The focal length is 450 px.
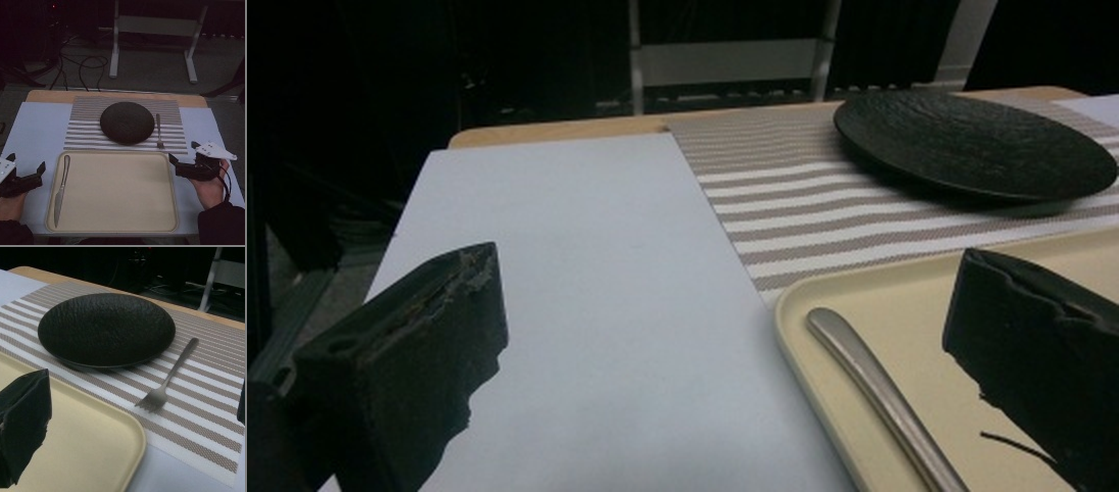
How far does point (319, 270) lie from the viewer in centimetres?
123.4

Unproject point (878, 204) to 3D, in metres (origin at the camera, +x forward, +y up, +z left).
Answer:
(0.322, 0.031, -0.142)

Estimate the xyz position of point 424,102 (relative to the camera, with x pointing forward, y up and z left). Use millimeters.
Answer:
(1198, 388, 698)

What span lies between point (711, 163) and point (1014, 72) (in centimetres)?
136.2

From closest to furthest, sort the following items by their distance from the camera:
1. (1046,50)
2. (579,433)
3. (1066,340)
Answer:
(1066,340) < (579,433) < (1046,50)

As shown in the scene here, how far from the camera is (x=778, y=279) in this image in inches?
10.03

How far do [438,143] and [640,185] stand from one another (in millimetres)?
1171

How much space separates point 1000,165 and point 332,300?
1425 millimetres

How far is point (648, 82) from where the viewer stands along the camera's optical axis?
67.00 inches

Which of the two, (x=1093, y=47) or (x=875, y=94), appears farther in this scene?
(x=1093, y=47)

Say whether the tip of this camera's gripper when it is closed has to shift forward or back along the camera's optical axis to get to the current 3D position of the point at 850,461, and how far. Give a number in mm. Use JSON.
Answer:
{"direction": "forward", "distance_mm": 48}

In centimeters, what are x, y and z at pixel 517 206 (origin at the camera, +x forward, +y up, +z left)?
(31.3, 2.9, 11.6)

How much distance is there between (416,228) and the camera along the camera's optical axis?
0.952 ft

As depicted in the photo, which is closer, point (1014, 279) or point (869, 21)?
point (1014, 279)

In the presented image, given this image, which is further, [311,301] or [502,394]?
[311,301]

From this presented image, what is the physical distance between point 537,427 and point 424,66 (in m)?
1.286

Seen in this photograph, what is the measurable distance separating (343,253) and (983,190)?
1.551 m

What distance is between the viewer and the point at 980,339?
0.280 ft

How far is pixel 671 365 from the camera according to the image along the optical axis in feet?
0.676

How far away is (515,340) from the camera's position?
216mm

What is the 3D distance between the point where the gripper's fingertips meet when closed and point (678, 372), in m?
0.103

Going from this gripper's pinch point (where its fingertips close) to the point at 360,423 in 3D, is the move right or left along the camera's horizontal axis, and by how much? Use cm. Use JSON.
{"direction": "left", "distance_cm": 5.1}

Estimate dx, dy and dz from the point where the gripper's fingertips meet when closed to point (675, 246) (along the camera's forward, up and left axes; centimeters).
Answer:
(16.4, 0.7, 1.4)

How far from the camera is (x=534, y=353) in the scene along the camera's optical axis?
0.211 m

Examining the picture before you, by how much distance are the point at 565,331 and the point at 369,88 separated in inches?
46.85

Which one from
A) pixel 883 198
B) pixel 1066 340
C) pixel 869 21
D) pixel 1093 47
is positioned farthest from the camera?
pixel 869 21

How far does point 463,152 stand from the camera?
379 mm
